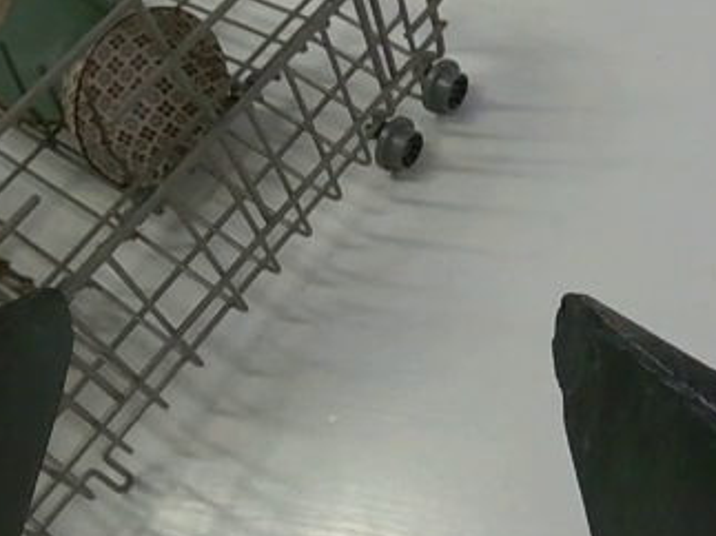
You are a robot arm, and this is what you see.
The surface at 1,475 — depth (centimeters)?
12.1 centimeters
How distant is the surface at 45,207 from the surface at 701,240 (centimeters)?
42.0 centimeters
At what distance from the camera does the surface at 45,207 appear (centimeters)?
59.3 centimeters
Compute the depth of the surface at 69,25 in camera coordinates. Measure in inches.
22.2 inches
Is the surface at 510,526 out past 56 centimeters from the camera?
No
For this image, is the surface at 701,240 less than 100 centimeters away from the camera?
Yes
